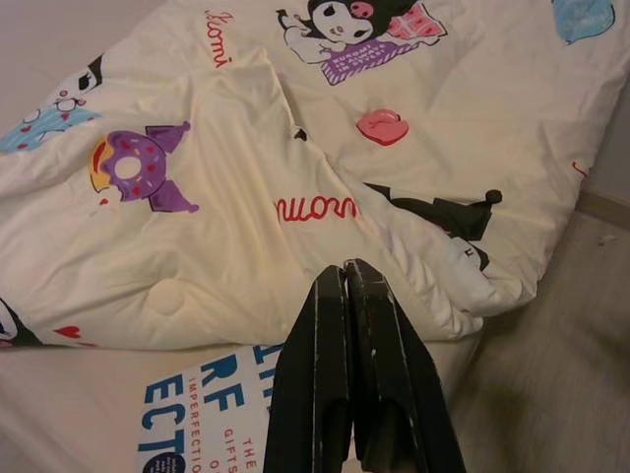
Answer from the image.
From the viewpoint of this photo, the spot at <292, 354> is 7.8 cm away.
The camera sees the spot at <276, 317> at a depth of 37.4 cm.
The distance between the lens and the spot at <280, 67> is 55.5 cm.
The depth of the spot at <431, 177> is 45.5 cm.
